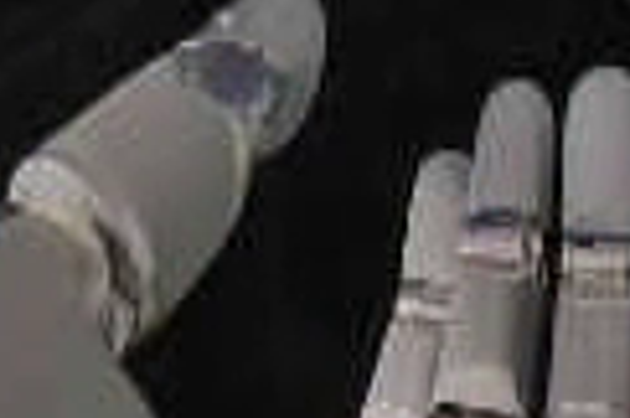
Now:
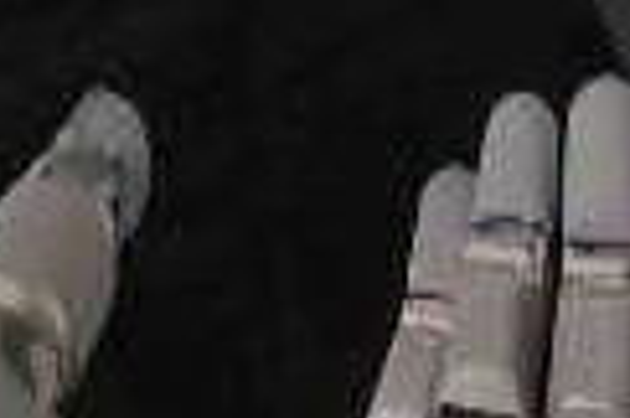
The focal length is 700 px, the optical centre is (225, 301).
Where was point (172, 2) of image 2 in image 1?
out of view
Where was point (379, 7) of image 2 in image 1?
out of view
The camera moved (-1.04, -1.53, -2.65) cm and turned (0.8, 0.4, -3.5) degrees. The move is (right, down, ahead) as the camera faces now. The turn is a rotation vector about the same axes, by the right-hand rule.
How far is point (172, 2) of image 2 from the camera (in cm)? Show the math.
Same point in image 1: out of view, so can't triangulate
Estimated depth ≈ 108.1 cm
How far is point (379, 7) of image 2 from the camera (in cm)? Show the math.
Same point in image 1: out of view, so can't triangulate
Estimated depth ≈ 89.6 cm
